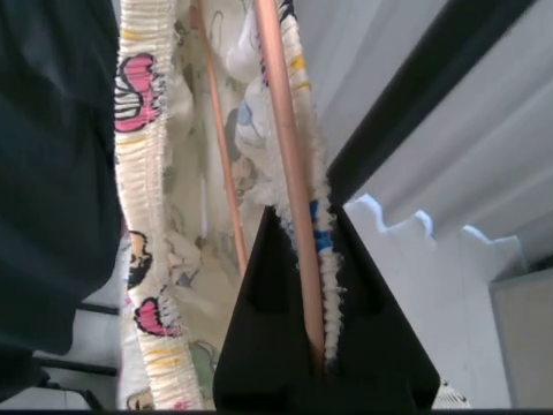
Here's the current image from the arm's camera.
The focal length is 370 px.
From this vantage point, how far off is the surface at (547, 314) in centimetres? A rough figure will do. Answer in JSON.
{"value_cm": 112}

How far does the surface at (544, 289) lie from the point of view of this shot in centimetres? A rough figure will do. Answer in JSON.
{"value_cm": 115}

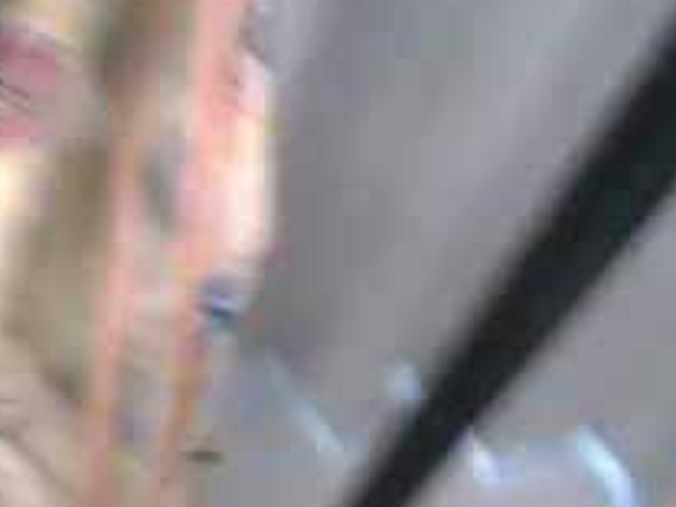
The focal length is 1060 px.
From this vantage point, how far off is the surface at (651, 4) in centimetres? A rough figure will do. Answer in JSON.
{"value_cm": 84}

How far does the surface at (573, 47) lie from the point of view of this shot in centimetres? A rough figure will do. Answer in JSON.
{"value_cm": 88}

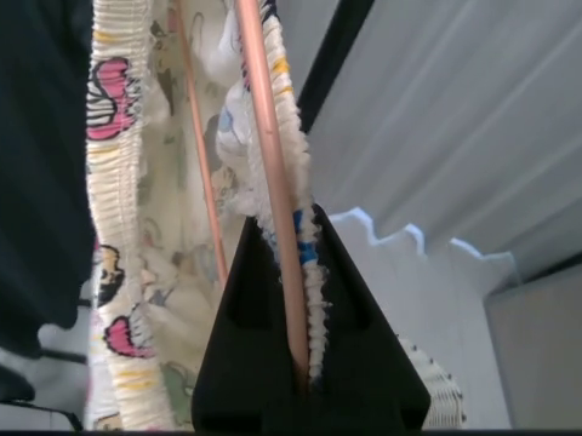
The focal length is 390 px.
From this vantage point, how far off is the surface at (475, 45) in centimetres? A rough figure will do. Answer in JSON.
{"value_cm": 86}

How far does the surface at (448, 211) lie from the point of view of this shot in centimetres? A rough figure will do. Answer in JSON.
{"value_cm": 135}

